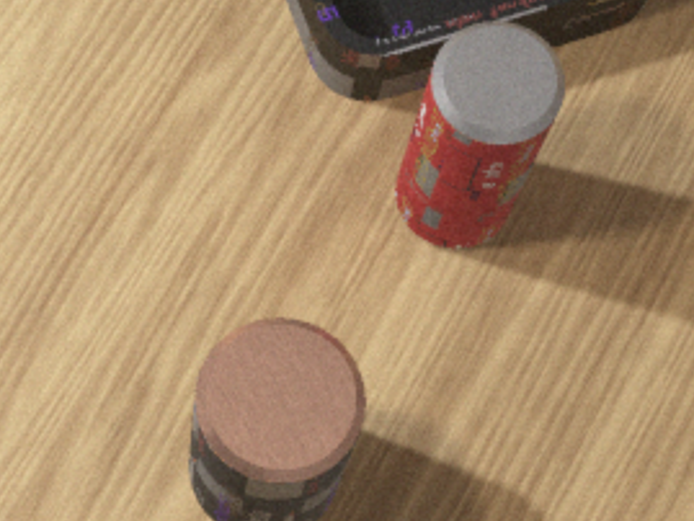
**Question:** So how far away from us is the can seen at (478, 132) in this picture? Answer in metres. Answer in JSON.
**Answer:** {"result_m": 0.845}

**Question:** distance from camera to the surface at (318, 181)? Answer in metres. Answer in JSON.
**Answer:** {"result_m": 0.974}

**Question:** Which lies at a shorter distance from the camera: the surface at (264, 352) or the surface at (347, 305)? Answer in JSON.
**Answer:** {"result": "surface at (264, 352)"}

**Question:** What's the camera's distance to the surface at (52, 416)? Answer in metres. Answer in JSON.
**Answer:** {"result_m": 0.927}

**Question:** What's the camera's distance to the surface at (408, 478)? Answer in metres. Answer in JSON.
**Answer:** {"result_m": 0.933}

